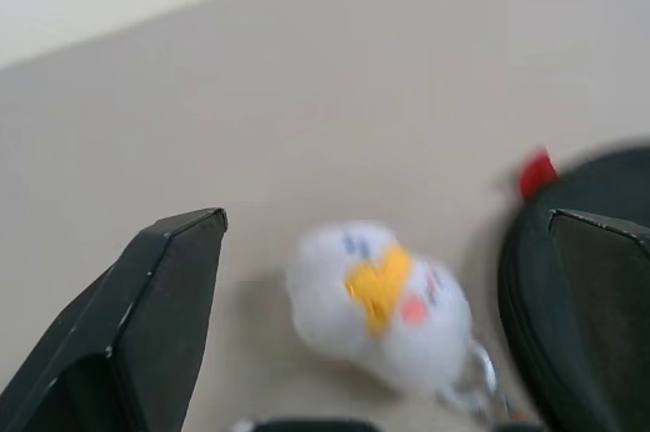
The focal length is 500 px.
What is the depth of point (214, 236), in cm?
9.9
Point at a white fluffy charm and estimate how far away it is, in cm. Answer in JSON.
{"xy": [378, 306], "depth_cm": 16.9}
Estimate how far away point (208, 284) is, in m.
0.095
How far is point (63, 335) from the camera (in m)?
0.062
